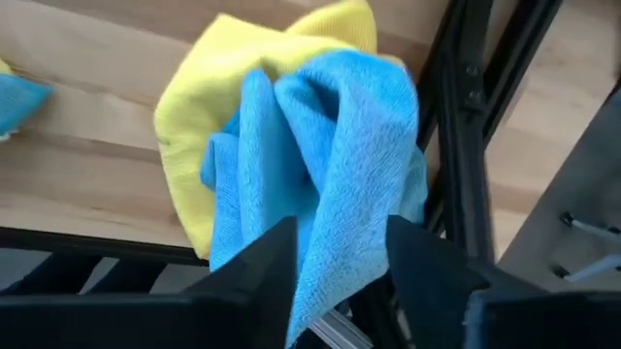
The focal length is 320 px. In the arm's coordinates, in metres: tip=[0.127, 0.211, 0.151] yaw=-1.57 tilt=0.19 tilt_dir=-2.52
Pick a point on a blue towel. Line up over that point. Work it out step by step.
Blue towel: at (330, 165)
Where the gripper would land: (329, 171)
Error right in the picture: about 0.001 m
Error up in the picture: about 0.001 m
Picture right, in the arm's axes = (cos(yaw), sin(yaw)) = (cos(-1.57), sin(-1.57)) = (0.001, -1.000)
Picture up, in the arm's axes = (-sin(yaw), cos(yaw)) = (1.000, 0.001)
Move = error right * picture right + error up * picture up = 0.001 * (0.001, -1.000) + 0.001 * (1.000, 0.001) = (0.001, -0.001) m
New position = tip + move = (0.127, 0.211) + (0.001, -0.001) = (0.128, 0.210) m
Length of the move = sqrt(0.001^2 + (-0.001)^2) = 0.001 m
Lined up to begin with (within 0.02 m)? 0.001 < 0.02, so yes
